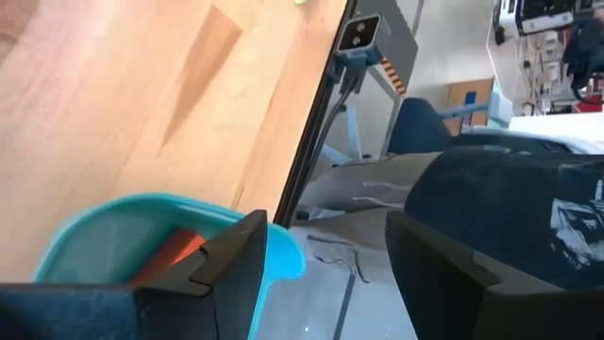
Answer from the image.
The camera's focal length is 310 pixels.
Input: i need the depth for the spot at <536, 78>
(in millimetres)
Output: 3900 mm
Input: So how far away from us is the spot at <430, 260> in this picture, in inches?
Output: 3 in
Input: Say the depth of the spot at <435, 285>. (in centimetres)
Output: 8 cm
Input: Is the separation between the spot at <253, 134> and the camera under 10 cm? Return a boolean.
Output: False
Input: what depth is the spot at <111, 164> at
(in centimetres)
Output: 20 cm
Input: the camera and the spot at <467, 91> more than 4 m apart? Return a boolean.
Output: False
